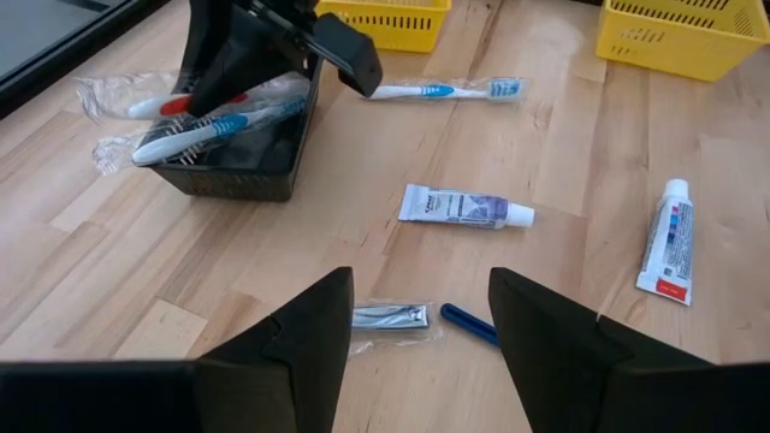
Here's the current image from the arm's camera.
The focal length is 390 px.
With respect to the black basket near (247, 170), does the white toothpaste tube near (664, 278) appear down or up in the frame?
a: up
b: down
b

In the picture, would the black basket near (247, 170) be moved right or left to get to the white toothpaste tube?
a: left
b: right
b

